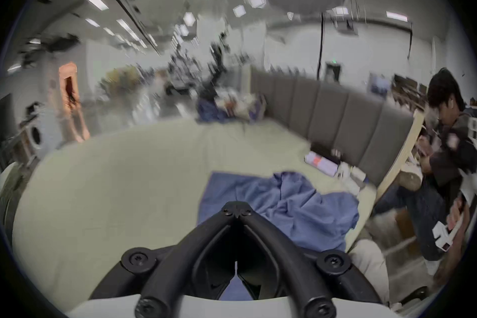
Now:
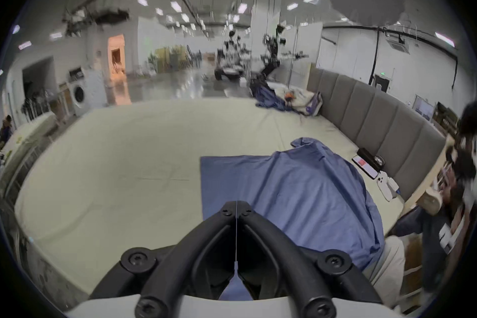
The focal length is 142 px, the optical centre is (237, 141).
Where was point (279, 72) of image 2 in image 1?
[229, 78]
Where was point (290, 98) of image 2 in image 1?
[231, 107]
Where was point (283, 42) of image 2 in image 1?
[227, 48]
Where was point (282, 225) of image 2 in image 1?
hidden
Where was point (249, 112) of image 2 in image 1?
[187, 131]
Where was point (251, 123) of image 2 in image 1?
[187, 144]
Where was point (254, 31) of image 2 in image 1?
[201, 40]
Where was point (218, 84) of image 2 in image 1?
[170, 100]
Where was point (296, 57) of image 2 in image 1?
[242, 61]
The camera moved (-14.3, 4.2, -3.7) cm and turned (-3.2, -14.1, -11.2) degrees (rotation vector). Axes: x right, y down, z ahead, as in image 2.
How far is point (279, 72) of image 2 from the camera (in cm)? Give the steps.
Match in image 1: (229, 78)
Lens distortion: too large to triangulate
Depth by eye: about 380.9 cm
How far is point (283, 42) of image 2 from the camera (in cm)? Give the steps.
Match in image 1: (227, 48)
Lens distortion: too large to triangulate
Depth by eye: about 200.9 cm
